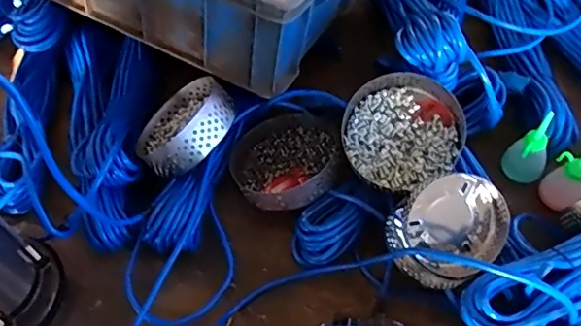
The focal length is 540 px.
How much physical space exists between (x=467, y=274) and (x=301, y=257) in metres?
0.188

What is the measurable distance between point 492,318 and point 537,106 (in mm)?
320

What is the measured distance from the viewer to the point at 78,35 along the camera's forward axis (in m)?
0.804

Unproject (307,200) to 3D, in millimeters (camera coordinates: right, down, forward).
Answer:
(20, 44, 643)

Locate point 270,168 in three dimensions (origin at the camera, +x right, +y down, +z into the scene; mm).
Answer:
(-25, 7, 693)

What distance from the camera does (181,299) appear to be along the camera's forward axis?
0.632 metres

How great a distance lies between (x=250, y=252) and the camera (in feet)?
2.169

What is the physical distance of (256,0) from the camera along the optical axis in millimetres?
595

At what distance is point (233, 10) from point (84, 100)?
0.888 ft

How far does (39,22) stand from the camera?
2.548 ft

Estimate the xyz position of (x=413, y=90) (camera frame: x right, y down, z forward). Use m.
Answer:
(0.149, -0.088, 0.659)

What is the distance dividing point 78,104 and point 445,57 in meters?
0.490

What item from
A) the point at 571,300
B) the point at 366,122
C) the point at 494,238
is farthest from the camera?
the point at 366,122

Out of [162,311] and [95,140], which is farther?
[95,140]

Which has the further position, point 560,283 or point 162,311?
point 162,311

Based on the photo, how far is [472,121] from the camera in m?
0.712

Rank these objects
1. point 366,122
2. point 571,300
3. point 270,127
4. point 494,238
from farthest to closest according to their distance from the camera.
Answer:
point 270,127
point 366,122
point 494,238
point 571,300

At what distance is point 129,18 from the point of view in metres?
0.716

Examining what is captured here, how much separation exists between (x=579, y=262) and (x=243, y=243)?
36.8 cm

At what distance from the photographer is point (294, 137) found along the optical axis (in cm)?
70.7

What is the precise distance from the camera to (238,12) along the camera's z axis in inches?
24.65

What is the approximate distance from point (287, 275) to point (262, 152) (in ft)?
0.540

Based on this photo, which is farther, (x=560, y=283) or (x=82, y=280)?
(x=82, y=280)
